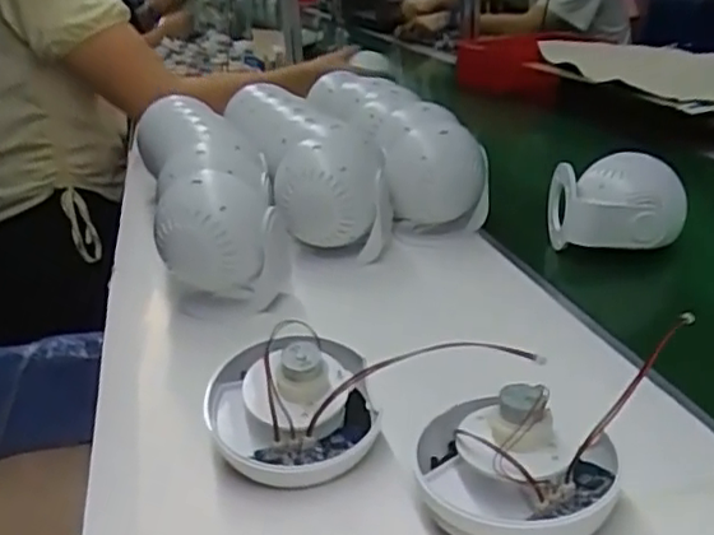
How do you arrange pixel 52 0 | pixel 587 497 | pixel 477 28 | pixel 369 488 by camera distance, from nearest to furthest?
pixel 587 497
pixel 369 488
pixel 52 0
pixel 477 28

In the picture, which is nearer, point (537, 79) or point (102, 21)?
point (102, 21)

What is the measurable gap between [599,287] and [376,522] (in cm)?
41.4

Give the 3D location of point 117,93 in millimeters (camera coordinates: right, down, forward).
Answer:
(-374, -273, 1194)

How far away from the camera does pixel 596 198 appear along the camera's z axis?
2.301 feet

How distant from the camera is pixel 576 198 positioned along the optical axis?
27.92 inches

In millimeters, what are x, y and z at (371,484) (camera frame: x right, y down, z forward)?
(9, 128, 445)

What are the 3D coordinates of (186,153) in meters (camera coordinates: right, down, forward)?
(-0.170, -0.114, 0.762)

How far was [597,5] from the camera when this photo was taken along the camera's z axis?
2.432m

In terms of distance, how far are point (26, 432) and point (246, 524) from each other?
0.699 metres

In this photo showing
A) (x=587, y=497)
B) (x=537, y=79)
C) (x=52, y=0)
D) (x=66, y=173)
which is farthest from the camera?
(x=537, y=79)

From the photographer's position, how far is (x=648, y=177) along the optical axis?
27.32 inches

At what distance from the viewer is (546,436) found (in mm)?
388

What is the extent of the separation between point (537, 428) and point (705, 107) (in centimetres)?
83.3

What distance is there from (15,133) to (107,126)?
5.45 inches

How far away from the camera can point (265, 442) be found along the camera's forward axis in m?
0.447

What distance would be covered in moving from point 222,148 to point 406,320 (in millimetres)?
266

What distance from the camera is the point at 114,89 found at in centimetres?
118.8

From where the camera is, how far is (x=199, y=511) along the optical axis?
17.38 inches

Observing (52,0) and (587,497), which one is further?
(52,0)

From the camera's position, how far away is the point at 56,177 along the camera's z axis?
1.186 metres

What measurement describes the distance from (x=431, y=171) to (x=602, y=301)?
21.6 centimetres
